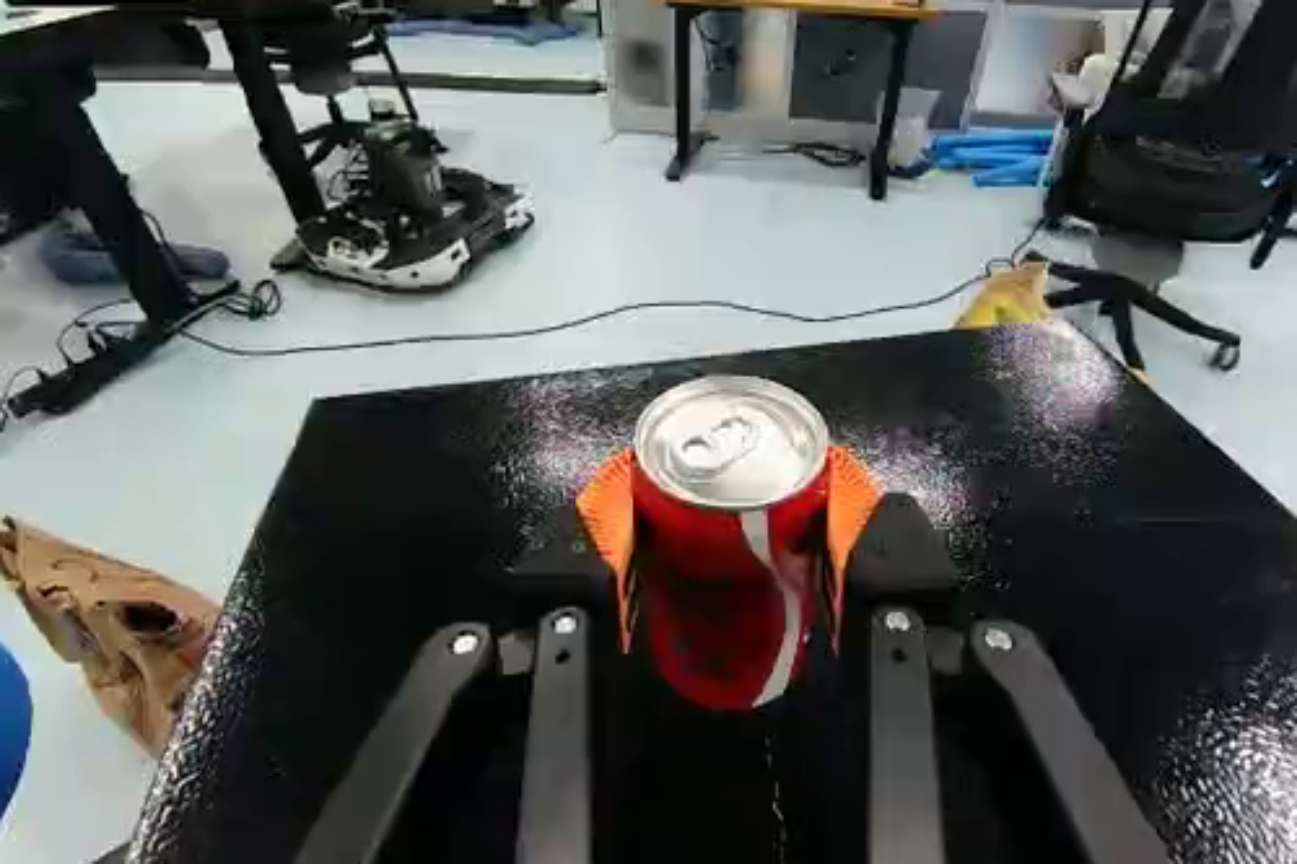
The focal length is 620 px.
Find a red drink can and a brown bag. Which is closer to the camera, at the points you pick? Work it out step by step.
Red drink can: at (732, 447), depth ≈ 17.6 cm
Brown bag: at (120, 621), depth ≈ 71.6 cm
Comparison: 17.6 < 71.6
Answer: red drink can
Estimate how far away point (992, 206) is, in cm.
258.3
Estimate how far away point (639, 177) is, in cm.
267.1
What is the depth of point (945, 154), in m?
2.748
